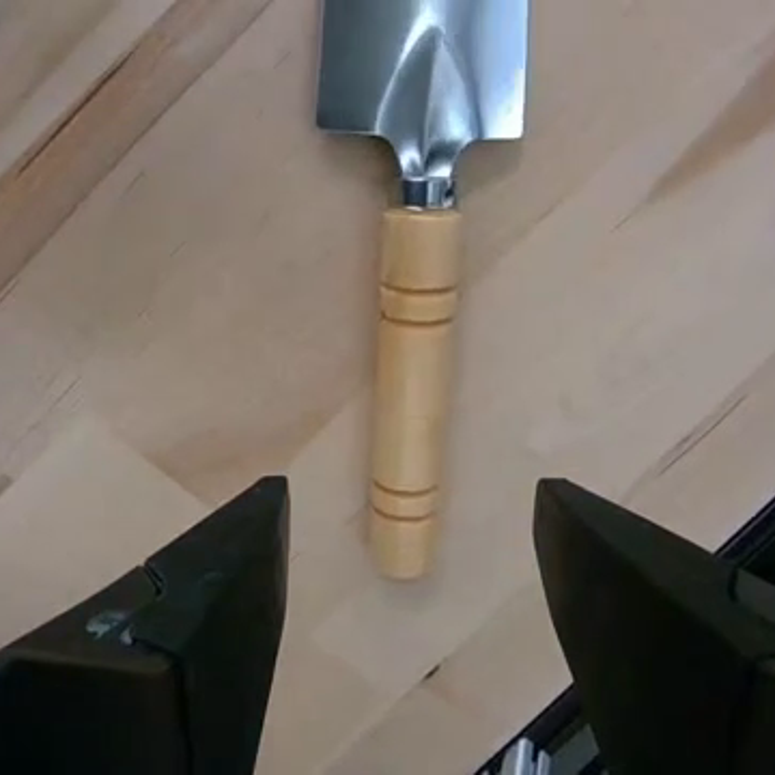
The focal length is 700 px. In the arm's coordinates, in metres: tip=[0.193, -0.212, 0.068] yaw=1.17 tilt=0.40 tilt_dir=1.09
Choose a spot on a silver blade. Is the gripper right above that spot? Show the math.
Silver blade: pixel (423, 78)
Going straight down, the gripper lands at: (283, 379)
Gap right in the image ≈ 0.028 m
Gap up in the image ≈ 0.065 m
Image right, in the arm's axes = (cos(yaw), sin(yaw)) = (cos(1.17), sin(1.17)) = (0.390, 0.921)
Image up, in the arm's axes = (-sin(yaw), cos(yaw)) = (-0.921, 0.390)
Move = gap right × image right + gap up × image up = 0.028 × (0.390, 0.921) + 0.065 × (-0.921, 0.390) = (-0.049, 0.051) m
Goal = tip + move = (0.193, -0.212) + (-0.049, 0.051) = (0.144, -0.161) m
Distance to move = √((-0.049)² + 0.051²) = 0.071 m
Lined up (within 0.02 m)? 0.071 ≥ 0.02, so no
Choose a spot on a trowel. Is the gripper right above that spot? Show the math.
Trowel: pixel (420, 388)
Going straight down, the gripper lands at: (283, 379)
Gap right in the image ≈ 0.029 m
Gap up in the image ≈ -0.002 m
Image right, in the arm's axes = (cos(yaw), sin(yaw)) = (cos(1.17), sin(1.17)) = (0.390, 0.921)
Image up, in the arm's axes = (-sin(yaw), cos(yaw)) = (-0.921, 0.390)
Move = gap right × image right + gap up × image up = 0.029 × (0.390, 0.921) + (-0.002) × (-0.921, 0.390) = (0.013, 0.026) m
Goal = tip + move = (0.193, -0.212) + (0.013, 0.026) = (0.206, -0.186) m
Distance to move = √(0.013² + 0.026²) = 0.029 m
Lined up (within 0.02 m)? 0.029 ≥ 0.02, so no
